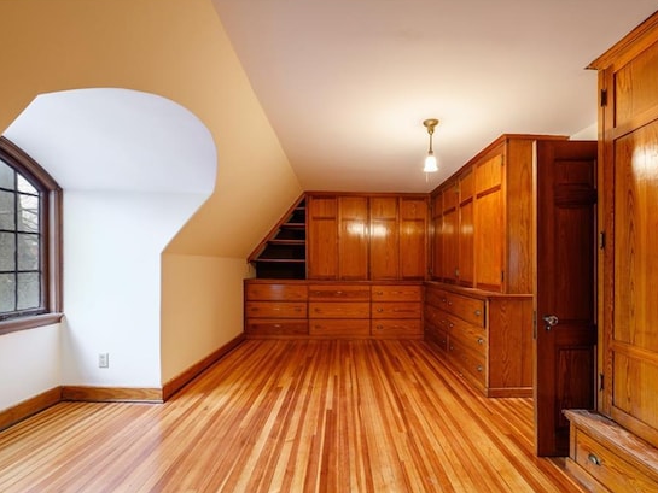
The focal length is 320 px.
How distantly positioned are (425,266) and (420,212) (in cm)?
85

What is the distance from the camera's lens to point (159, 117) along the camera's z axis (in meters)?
2.03

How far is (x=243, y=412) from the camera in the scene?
245 cm

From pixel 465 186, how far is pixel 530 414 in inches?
90.4

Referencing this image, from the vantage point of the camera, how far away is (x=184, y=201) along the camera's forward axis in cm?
272

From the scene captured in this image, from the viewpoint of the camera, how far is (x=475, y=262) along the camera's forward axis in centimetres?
321

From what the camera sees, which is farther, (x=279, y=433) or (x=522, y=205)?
(x=522, y=205)

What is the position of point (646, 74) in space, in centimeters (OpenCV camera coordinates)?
(149, -81, 141)

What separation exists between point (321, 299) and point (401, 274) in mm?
1288

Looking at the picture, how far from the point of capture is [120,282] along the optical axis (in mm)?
2757

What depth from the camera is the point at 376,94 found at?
2.04 meters

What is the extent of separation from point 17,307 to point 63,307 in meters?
0.30

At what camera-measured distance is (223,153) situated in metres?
2.40

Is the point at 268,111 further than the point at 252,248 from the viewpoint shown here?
No

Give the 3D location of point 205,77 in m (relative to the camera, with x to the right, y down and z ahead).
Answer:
(-0.66, -0.91, 1.76)

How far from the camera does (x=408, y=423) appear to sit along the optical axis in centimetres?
221

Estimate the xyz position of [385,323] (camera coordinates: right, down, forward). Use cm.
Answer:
(86, 116, 467)

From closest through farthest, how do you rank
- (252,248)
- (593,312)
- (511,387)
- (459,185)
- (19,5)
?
1. (19,5)
2. (593,312)
3. (511,387)
4. (459,185)
5. (252,248)

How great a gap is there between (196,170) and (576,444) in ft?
9.87

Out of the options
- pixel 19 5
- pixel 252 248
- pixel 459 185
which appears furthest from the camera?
pixel 252 248

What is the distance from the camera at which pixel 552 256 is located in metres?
1.75

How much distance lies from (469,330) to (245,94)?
2.80 metres

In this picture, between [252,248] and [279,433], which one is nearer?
[279,433]
